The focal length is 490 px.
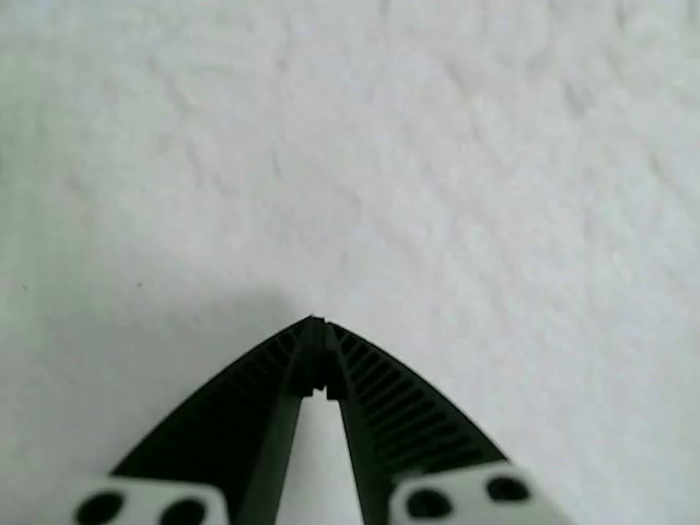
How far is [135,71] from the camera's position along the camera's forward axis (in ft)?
0.464

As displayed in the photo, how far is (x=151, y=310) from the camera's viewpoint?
0.134 meters

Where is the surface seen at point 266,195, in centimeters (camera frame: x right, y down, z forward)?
(-2.3, -1.9, 13.8)

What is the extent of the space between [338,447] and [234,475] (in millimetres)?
55

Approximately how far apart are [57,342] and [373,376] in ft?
0.287

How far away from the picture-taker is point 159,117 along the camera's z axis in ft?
0.459

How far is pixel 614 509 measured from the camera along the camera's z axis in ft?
0.426

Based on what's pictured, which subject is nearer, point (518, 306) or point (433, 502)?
point (433, 502)

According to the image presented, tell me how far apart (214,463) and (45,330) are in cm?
8.0

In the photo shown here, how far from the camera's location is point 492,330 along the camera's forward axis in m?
0.135

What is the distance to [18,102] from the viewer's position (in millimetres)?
140

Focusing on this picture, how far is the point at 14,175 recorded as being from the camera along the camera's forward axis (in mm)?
138

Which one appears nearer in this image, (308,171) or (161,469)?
(161,469)

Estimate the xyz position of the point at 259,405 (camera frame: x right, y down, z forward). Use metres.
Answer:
(-0.017, 0.028, 0.096)

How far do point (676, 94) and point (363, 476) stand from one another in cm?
13.8

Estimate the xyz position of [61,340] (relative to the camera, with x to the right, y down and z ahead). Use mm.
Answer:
(-77, 21, 132)

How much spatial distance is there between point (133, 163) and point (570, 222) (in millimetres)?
123

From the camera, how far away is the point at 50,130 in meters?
0.139

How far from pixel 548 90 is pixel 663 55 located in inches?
1.43

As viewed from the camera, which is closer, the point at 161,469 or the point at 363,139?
the point at 161,469

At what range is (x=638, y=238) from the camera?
138 mm
